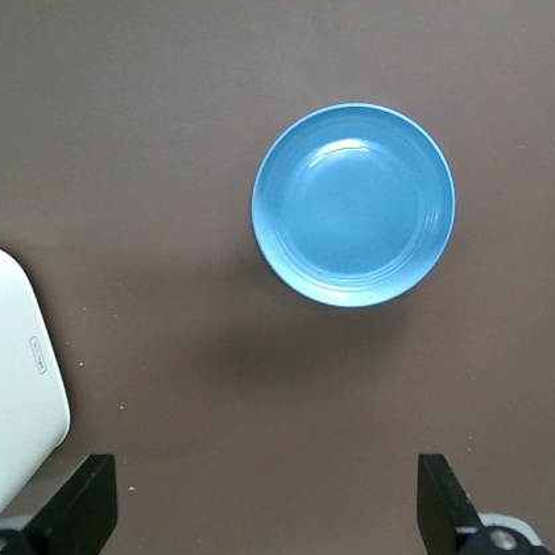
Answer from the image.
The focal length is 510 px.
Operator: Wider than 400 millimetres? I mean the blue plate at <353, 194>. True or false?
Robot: false
